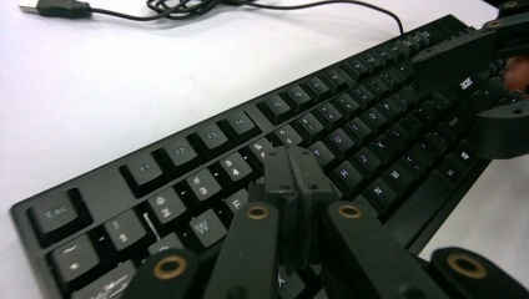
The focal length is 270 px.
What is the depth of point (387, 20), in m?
0.31
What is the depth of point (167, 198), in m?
0.12
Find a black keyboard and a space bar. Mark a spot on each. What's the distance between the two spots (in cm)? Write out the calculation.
Black keyboard: pixel (156, 202), depth ≈ 12.2 cm
Space bar: pixel (417, 209), depth ≈ 15.3 cm
Gap in the image plane ≈ 13.6 cm
Depth gap = 15.3 − 12.2 = 3.1 cm
Straight-line distance = √(gap in the image plane² + depth gap²) = √(13.6² + 3.1²) = 13.9 cm
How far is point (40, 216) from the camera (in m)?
0.11
